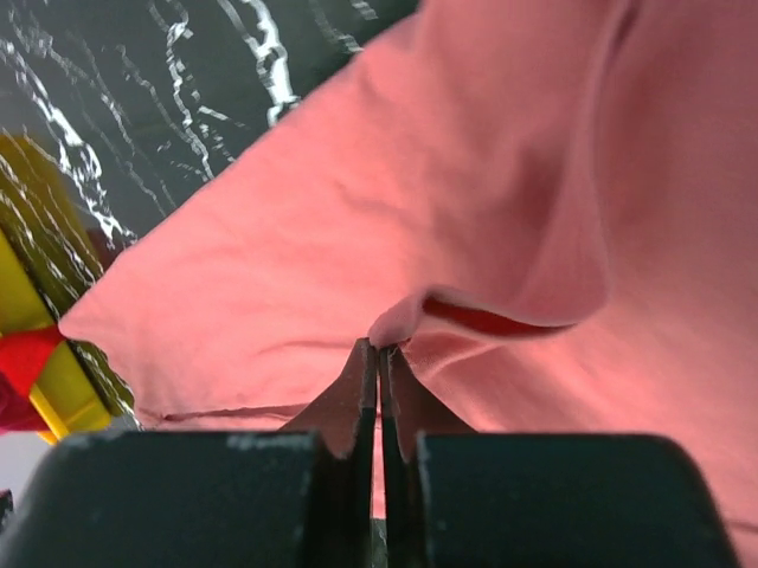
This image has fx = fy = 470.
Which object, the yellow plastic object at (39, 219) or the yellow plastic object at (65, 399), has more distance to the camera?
The yellow plastic object at (65, 399)

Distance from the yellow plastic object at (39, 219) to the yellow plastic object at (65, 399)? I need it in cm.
25.1 cm

